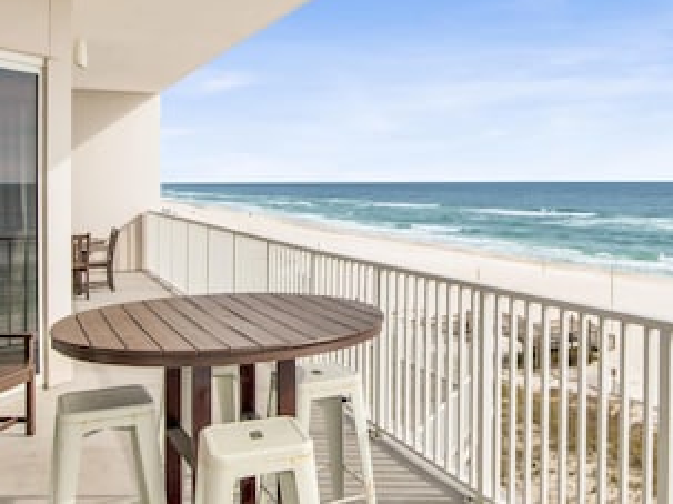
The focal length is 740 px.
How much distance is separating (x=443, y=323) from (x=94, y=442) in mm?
1803

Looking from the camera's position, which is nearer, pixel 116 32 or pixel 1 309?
pixel 1 309

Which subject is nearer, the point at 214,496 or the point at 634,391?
the point at 214,496

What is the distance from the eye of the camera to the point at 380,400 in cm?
390

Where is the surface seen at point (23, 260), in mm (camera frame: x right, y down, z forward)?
(-1928, 29, 5174)

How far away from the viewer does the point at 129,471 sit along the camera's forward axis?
3.61 meters

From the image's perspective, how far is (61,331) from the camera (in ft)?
8.13

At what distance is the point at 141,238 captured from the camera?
10985mm

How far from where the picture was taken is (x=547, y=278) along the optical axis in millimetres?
17968

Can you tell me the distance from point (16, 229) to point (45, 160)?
0.47m

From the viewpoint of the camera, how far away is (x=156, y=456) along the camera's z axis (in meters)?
2.39

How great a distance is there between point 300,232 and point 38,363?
2372 cm

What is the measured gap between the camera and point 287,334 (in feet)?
7.60

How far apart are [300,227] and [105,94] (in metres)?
20.6

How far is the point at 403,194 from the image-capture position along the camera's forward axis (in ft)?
166

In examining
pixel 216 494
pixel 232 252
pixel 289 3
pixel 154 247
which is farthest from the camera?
pixel 154 247

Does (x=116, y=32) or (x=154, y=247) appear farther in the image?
(x=154, y=247)

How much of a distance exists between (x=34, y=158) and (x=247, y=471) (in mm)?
3741

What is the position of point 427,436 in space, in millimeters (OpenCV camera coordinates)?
(439, 848, 3484)

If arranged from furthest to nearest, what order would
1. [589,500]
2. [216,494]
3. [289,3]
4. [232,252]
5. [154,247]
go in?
[154,247] > [232,252] > [289,3] > [589,500] > [216,494]

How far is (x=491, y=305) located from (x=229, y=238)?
4165 millimetres

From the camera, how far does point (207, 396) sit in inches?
96.4

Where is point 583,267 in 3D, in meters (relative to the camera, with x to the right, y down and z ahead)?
(7.15, 0.48, 20.53)
